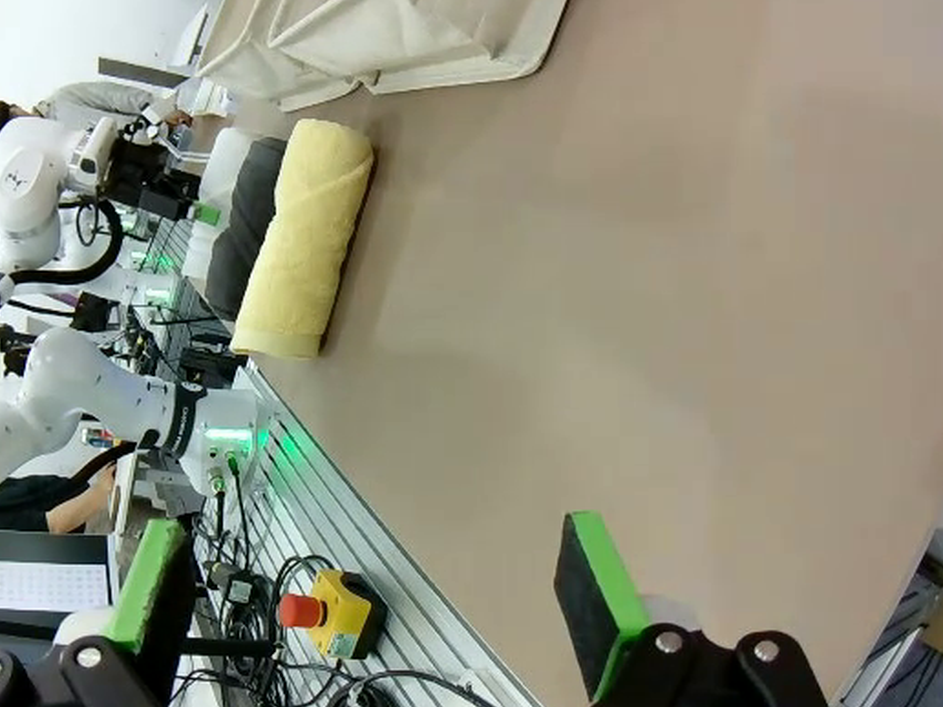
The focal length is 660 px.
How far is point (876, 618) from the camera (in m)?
0.175
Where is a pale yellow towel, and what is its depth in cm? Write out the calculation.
Pixel: (300, 238)
Edges: (272, 356), (339, 125)
Apparent span = √((339 - 272)² + (356 - 125)²) = 241 px
True span ≈ 21.1 cm
Depth = focal length × true span / apparent span = 660 × 21.1 / 241 = 57.8 cm
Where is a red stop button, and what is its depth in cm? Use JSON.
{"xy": [313, 603], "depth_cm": 67.2}
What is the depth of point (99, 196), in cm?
81.1
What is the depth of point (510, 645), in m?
0.327
